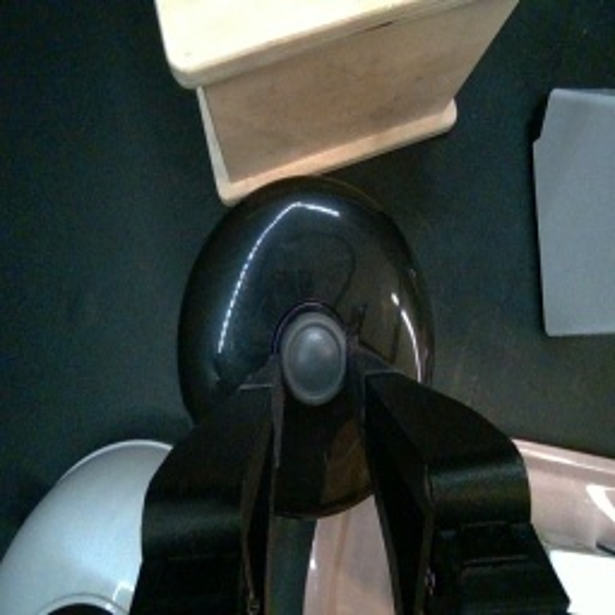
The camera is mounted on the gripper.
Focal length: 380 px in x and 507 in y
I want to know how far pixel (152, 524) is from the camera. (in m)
0.070 m

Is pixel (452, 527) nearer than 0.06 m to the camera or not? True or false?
false

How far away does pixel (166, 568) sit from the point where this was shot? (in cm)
6.9 cm

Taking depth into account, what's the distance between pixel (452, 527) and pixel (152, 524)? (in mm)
56 mm

